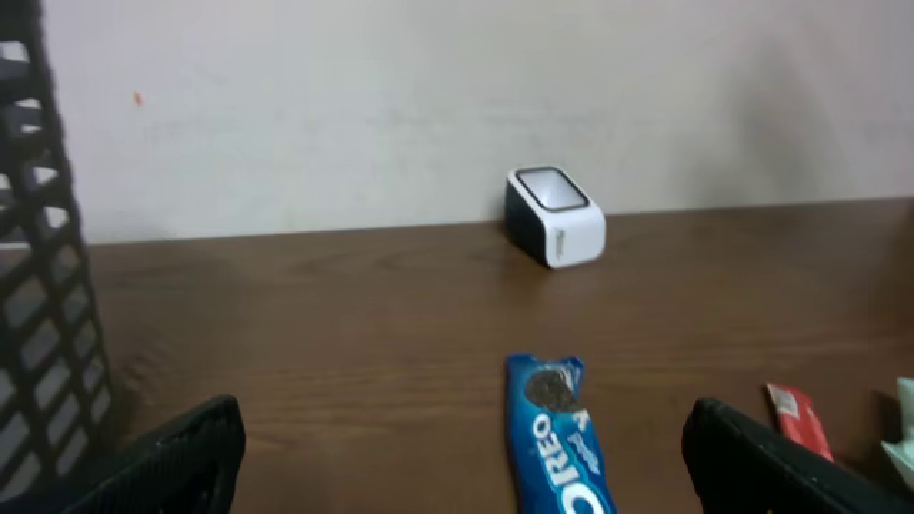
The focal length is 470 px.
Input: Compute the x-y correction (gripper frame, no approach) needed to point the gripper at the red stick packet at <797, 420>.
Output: 25.0 cm right, 18.5 cm down
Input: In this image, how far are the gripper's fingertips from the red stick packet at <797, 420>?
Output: 36.0 cm
